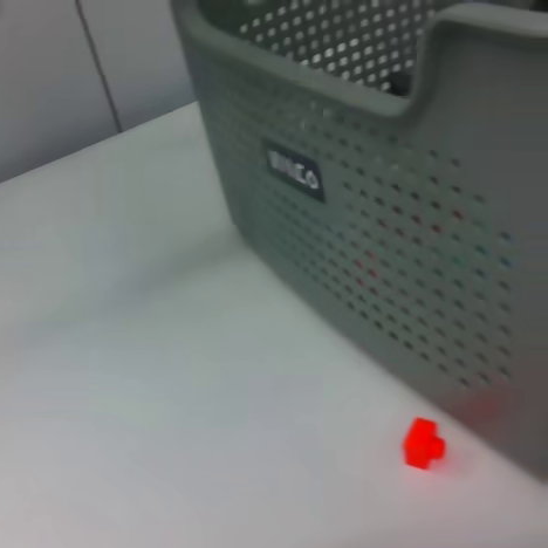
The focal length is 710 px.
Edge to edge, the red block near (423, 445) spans 0.018 m.
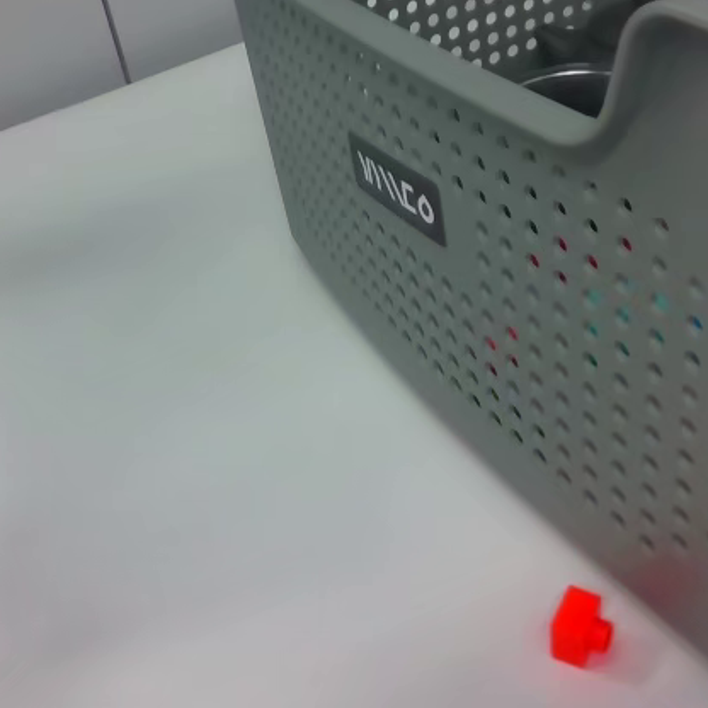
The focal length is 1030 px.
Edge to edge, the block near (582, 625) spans 0.016 m.
